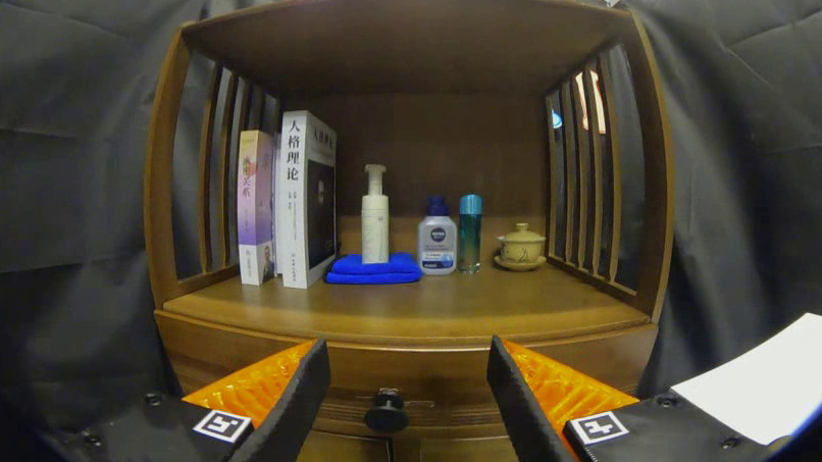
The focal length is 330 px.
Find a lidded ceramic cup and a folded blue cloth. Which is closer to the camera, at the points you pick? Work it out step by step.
Lidded ceramic cup: pixel (521, 247), depth ≈ 51.3 cm
Folded blue cloth: pixel (373, 272), depth ≈ 45.5 cm
Compare the depths: 45.5 < 51.3
Answer: folded blue cloth
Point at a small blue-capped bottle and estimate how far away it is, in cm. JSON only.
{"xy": [435, 239], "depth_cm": 50.3}
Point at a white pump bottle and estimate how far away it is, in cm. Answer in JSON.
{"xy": [375, 217], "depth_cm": 51.1}
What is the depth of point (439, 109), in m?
0.617
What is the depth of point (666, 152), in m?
0.265
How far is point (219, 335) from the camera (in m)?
0.265
